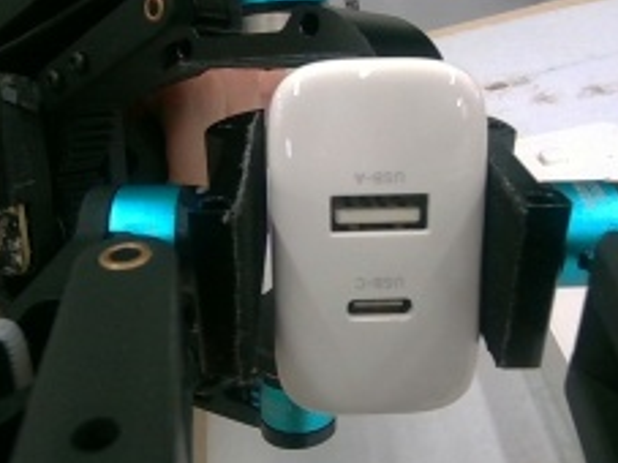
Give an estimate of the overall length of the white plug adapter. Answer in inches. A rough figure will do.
2
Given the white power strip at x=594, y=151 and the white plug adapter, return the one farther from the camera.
white power strip
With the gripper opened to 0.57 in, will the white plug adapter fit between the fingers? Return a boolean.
false
